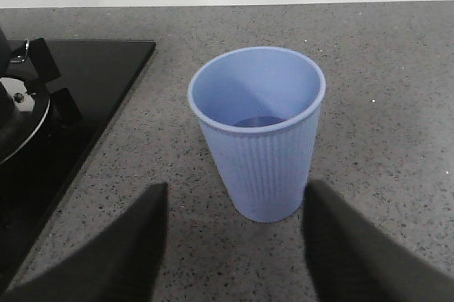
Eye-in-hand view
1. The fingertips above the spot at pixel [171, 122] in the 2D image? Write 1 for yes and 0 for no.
0
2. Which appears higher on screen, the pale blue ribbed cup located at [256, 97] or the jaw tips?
the pale blue ribbed cup located at [256, 97]
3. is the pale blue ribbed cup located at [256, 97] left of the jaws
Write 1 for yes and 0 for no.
0
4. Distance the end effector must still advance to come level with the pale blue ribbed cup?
0.171 metres
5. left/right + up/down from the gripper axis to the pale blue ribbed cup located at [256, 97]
0.013 metres to the right / 0.026 metres down
